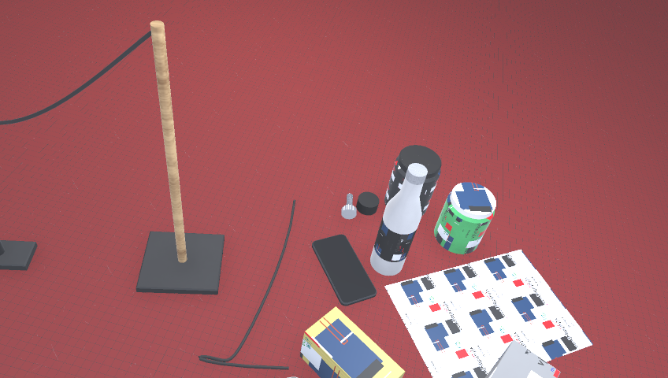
What's the distance to the spot at pixel (42, 8) from the camera position? (in centimeters) Format: JSON
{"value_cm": 140.0}
How far apart are the spot at pixel (27, 46) and the bolt at (349, 209) in real space, point to point? (in centimeters) Format: JSON
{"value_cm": 89.3}
Is the spot at pixel (205, 284) at a shallower depth than the bolt at (349, 209)? Format: JSON
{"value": true}
how far away is the jar at (465, 217) from the camera in this shot
(in centimeters) Format: JSON
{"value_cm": 93.3}
What's the range from the camera to the phone at (343, 269)? (in centimeters) Format: JSON
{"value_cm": 93.0}
Would you say the spot at pixel (27, 46) or the spot at pixel (530, 297) is farther from the camera? Format: JSON
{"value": "spot at pixel (27, 46)"}
